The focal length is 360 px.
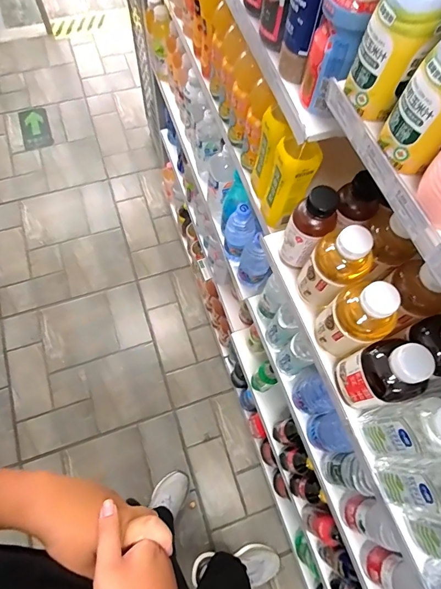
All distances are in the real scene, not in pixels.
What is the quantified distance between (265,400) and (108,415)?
727 mm

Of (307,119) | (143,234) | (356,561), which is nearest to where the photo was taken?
(307,119)

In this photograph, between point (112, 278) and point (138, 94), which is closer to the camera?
point (112, 278)

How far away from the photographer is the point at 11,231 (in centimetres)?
176.1

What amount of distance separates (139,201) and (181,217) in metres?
0.43

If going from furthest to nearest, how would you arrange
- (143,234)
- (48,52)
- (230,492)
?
1. (48,52)
2. (143,234)
3. (230,492)

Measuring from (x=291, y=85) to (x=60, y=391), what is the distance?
4.694ft

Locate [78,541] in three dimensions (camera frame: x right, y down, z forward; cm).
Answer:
(-14.7, 25.6, 37.5)

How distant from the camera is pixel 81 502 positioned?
0.40 m

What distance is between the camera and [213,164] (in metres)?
0.87

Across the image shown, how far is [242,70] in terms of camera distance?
24.45 inches

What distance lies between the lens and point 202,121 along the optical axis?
2.986 feet

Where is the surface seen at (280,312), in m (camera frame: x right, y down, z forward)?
(0.118, 0.037, 0.718)

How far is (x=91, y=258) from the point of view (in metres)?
1.70

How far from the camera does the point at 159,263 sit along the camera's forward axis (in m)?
1.70

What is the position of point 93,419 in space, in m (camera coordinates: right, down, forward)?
(-0.505, 0.499, 1.445)

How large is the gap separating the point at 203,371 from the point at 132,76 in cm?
180.3

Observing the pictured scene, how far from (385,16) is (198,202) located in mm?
934

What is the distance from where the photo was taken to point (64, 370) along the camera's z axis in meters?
1.51

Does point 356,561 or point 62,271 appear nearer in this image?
point 356,561

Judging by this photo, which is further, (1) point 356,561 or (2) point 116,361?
(2) point 116,361

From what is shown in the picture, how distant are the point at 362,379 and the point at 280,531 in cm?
120.0

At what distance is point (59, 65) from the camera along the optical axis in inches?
84.21
